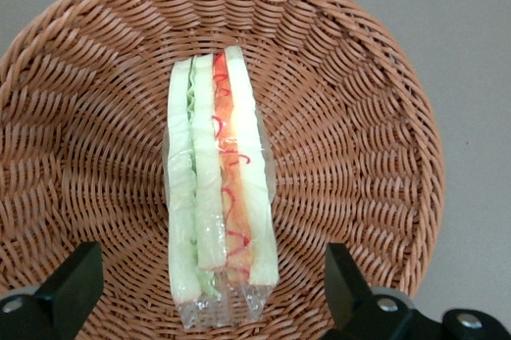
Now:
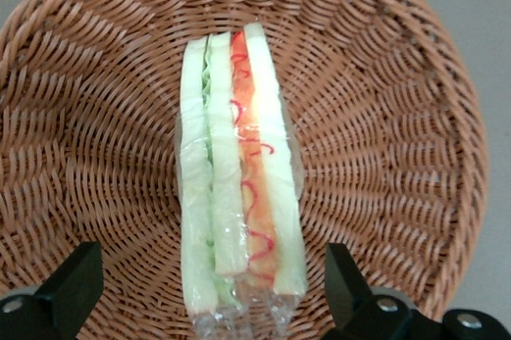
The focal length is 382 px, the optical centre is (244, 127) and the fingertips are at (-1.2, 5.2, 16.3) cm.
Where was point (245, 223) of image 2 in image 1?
[224, 224]
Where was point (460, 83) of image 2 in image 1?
[417, 99]
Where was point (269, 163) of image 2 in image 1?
[245, 171]
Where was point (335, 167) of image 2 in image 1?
[310, 175]
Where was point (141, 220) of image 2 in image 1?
[132, 227]
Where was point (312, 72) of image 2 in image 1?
[288, 88]
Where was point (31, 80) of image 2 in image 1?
[31, 99]
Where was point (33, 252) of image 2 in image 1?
[31, 257]
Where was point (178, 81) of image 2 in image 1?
[165, 98]
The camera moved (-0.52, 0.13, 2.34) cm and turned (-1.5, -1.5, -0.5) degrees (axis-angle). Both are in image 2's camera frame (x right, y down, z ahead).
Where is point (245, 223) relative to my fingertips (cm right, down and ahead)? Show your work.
Match in image 1: (224, 224)
Lens distortion: small
Without the rotation = (224, 224) rotated by (1.5, 1.5, 0.5) degrees = (233, 213)
Shift in x = 233 - 245 = -12 px
Pixels from centre = 233 - 244 = -11 px
Depth = (focal length * move right - pixels from centre * move ahead) / shift = (382 * (-0.52) - (-11) * 2.34) / (-12) = (-198.64 - (-25.74)) / (-12) = -172.9 / (-12) = 14.4 cm
Right of the camera = (x - centre x) * depth / focal length = (245 - 244) * 14.4 / 382 = 0.0 cm
Down from the camera = (y - centre y) * depth / focal length = (223 - 127) * 14.4 / 382 = 3.6 cm
From the fingertips = (right, down, depth) - fingertips = (0.0, 3.6, 14.4) - (-1.2, 5.2, 16.3) = (1.2, -1.6, -1.9) cm
Between the fingers? no
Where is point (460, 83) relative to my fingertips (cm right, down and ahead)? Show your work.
Match in image 1: (417, 99)
Lens distortion: small
Without the rotation = (417, 99) rotated by (1.5, 1.5, 0.5) degrees = (430, 90)
Shift in x = 430 - 460 = -30 px
Pixels from centre = 430 - 244 = 186 px
Depth = (focal length * move right - pixels from centre * move ahead) / shift = (382 * (-0.52) - 186 * 2.34) / (-30) = (-198.64 - 435.24) / (-30) = -633.88 / (-30) = 21.1 cm
Right of the camera = (x - centre x) * depth / focal length = (460 - 244) * 21.1 / 382 = 11.9 cm
Down from the camera = (y - centre y) * depth / focal length = (83 - 127) * 21.1 / 382 = -2.4 cm
From the fingertips = (right, down, depth) - fingertips = (11.9, -2.4, 21.1) - (-1.2, 5.2, 16.3) = (13.1, -7.6, 4.8) cm
Between the fingers? no
